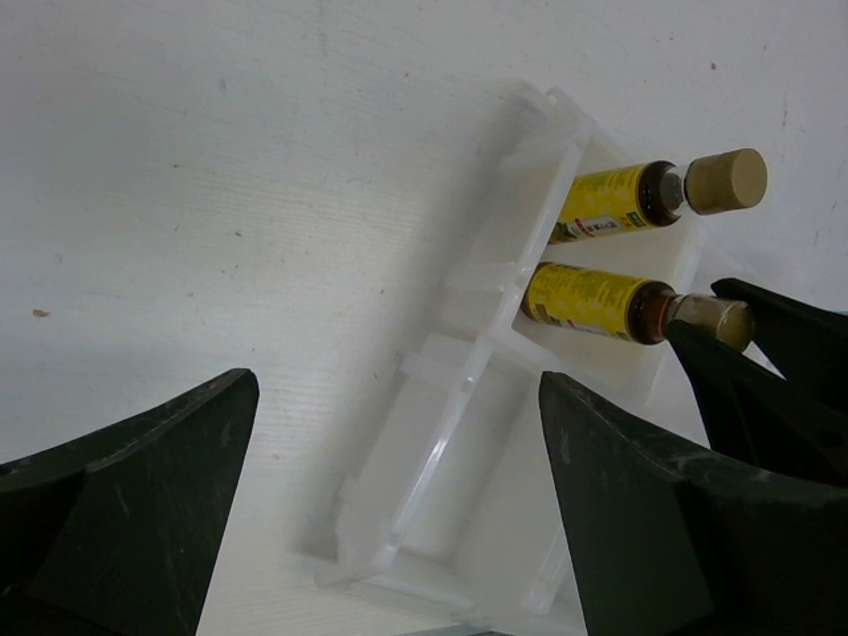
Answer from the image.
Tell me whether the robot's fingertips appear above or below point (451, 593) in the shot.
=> Above
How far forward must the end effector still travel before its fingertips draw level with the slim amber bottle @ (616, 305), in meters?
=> 0.113
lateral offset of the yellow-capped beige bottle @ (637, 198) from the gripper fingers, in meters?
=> right by 0.126
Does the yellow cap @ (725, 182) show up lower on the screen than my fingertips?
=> No
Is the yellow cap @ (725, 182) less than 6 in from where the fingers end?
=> No
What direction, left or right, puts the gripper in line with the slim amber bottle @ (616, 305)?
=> right
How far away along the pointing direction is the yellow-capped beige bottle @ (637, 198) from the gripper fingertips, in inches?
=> 5.9
